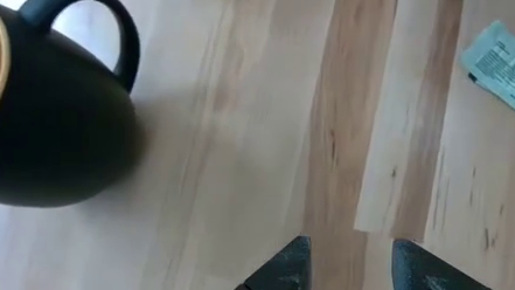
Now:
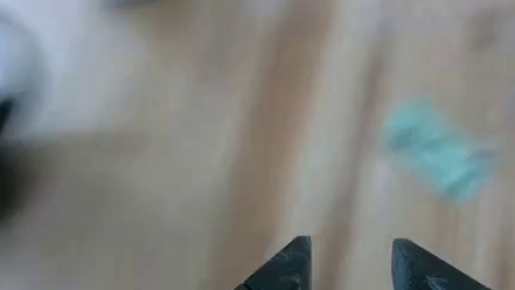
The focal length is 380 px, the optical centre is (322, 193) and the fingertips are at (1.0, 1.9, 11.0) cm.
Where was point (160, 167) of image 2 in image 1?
[253, 117]
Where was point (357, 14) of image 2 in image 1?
out of view
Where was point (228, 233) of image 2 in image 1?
[316, 172]
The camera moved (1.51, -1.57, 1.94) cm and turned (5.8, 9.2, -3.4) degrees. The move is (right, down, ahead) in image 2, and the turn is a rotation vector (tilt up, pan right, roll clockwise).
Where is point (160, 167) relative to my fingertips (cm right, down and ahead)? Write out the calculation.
In image 1: (253, 117)
Lens distortion: small
Corrected for the turn = (253, 117) rotated by (-5.8, -9.2, 3.4) degrees = (193, 148)
Disparity in x = 193 - 160 = 33 px
Pixels from centre = 193 - 322 = -129 px
Depth = (focal length * move right - pixels from centre * move ahead) / disparity = (380 * 1.51 - (-129) * 1.94) / 33 = (573.8 - (-250.26)) / 33 = 824.06 / 33 = 25.0 cm
Right of the camera = (x - centre x) * depth / focal length = (160 - 322) * 25.0 / 380 = -10.7 cm
Down from the camera = (y - centre y) * depth / focal length = (167 - 193) * 25.0 / 380 = -1.7 cm
From the fingertips = (right, down, depth) - fingertips = (-10.7, -1.7, 25.0) - (1.0, 1.9, 11.0) = (-11.7, -3.6, 14.0) cm
Between the fingers? no
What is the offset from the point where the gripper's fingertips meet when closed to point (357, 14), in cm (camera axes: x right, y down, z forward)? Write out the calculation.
In image 1: out of view, so can't triangulate
Depth by eye: about 27.6 cm
Right of the camera = (x - centre x) * depth / focal length = (357 - 322) * 27.6 / 380 = 2.5 cm
Down from the camera = (y - centre y) * depth / focal length = (14 - 193) * 27.6 / 380 = -13.0 cm
From the fingertips = (right, down, depth) - fingertips = (2.5, -13.0, 27.6) - (1.0, 1.9, 11.0) = (1.5, -14.9, 16.6) cm
Between the fingers? no
